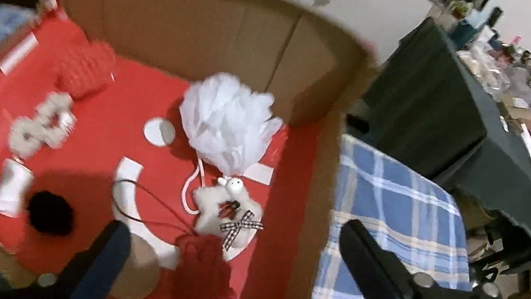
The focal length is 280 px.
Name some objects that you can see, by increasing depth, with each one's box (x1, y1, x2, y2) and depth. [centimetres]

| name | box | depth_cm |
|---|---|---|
| black pom-pom | [28, 191, 73, 236] | 17.8 |
| white plastic bag | [180, 73, 283, 176] | 22.5 |
| red crochet heart | [56, 41, 115, 100] | 23.6 |

